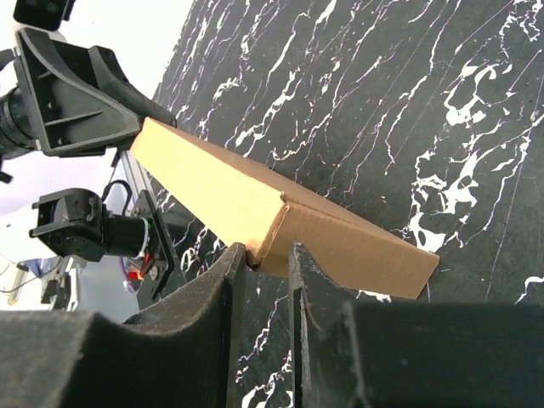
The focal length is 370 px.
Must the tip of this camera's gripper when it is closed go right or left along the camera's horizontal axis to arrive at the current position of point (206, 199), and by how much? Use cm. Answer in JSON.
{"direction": "left", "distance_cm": 3.0}

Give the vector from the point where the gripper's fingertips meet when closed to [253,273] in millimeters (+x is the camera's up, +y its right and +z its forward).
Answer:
(-49, -16, 213)

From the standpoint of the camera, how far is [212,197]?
0.181 m

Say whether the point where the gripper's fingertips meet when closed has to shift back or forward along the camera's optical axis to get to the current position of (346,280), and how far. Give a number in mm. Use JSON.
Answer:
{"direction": "forward", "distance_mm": 33}

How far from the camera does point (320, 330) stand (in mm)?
64

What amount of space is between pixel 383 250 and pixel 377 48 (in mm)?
187

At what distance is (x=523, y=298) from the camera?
0.600 ft

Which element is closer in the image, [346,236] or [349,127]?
[346,236]

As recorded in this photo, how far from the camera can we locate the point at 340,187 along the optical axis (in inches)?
11.66

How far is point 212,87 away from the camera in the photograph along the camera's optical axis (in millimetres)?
516

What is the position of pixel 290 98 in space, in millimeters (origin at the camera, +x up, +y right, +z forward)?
(107, 19, 373)

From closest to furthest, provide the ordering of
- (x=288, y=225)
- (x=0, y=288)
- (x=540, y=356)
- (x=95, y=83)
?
(x=540, y=356), (x=288, y=225), (x=95, y=83), (x=0, y=288)

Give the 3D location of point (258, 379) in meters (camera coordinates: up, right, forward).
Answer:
(-0.156, -0.011, 0.326)

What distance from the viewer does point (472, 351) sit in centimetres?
3.0

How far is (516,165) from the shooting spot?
19.8 cm

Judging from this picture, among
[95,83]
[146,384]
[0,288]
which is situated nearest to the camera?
[146,384]

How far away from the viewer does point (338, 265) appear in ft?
0.571

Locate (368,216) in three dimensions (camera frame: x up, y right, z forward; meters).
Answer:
(-0.009, 0.071, 0.269)

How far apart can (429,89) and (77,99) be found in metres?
0.272

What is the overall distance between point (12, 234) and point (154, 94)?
355 mm

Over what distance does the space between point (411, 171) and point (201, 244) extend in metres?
0.283

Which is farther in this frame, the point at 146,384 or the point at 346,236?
the point at 346,236

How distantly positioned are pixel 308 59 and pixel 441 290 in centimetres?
25.0

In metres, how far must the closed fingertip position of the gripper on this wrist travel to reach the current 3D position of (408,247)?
0.090

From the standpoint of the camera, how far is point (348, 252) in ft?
0.569

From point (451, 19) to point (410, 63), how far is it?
1.46 inches

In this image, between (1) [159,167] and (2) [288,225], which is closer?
(2) [288,225]
